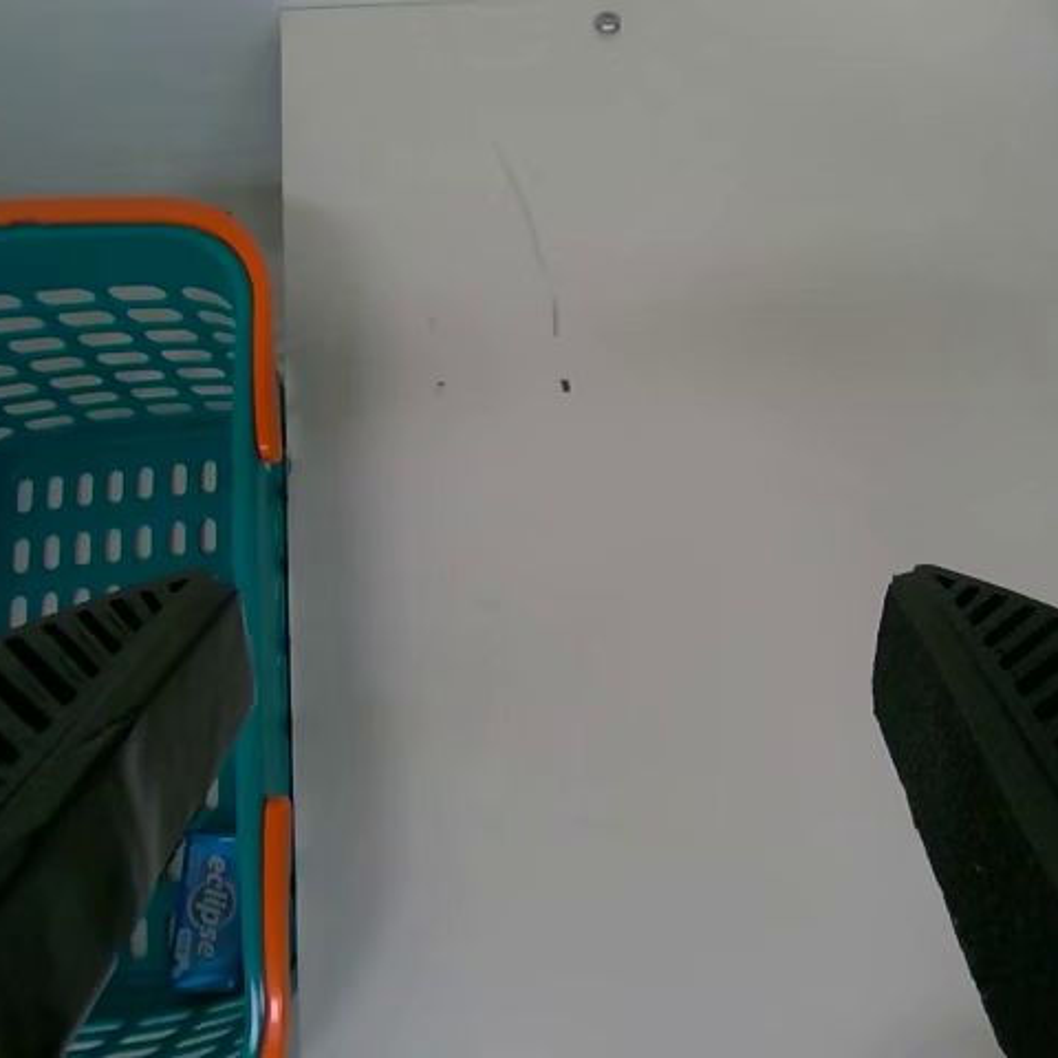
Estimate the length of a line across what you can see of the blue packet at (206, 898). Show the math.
Physical span ≈ 7.6 cm
Edges: (206, 834), (206, 990)
Span in pixels = 990 − 834 = 156 px
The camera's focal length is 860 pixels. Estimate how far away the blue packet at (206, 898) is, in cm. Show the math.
Distance = focal length × physical span / span in pixels = 860 × 7.6 / 156 = 41.9 cm
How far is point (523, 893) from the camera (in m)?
0.34
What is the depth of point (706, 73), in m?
0.45
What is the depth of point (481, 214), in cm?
42.4
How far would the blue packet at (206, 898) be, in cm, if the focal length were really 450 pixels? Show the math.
Distance = focal length × physical span / span in pixels = 450 × 7.6 / 156 = 21.9 cm
